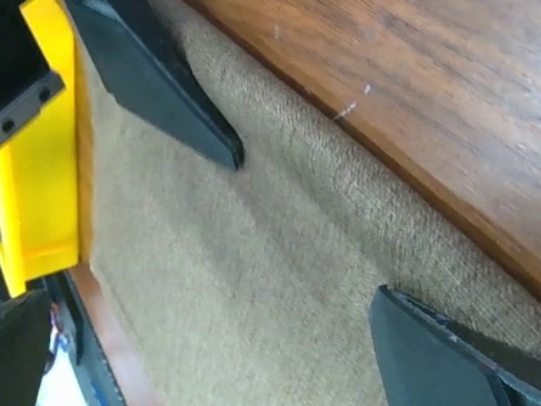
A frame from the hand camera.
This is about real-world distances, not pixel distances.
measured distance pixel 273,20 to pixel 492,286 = 10.0 cm
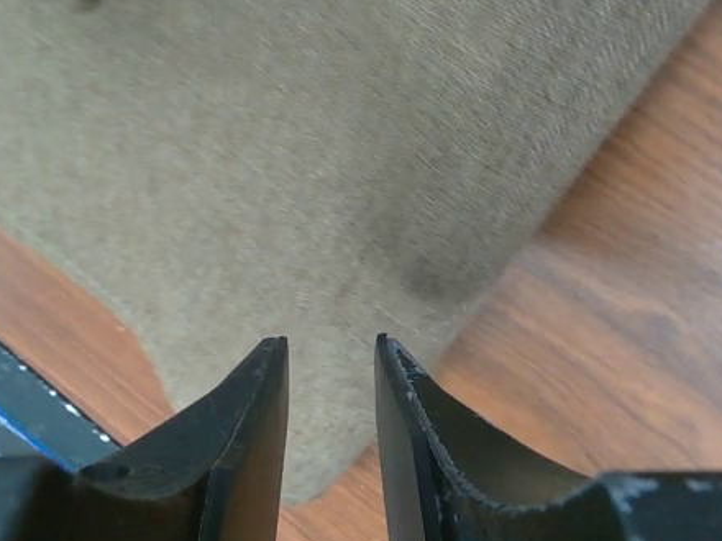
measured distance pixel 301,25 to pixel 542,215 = 8.1 cm
